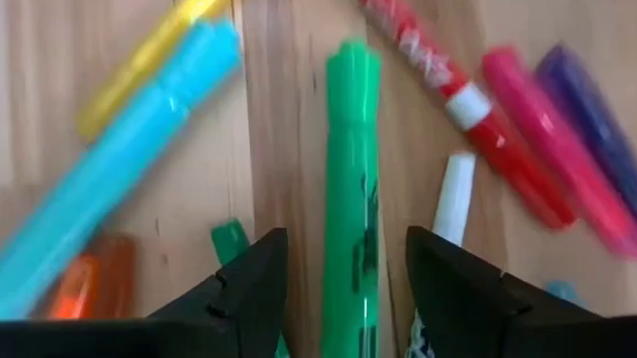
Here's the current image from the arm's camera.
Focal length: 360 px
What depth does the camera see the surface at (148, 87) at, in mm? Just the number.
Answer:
106
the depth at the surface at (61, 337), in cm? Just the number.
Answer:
3.4
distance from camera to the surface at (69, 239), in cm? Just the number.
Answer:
10.2
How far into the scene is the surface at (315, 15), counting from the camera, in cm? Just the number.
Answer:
12.6
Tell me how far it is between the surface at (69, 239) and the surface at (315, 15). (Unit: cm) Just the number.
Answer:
10.6
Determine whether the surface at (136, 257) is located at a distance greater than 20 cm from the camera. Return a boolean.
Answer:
false
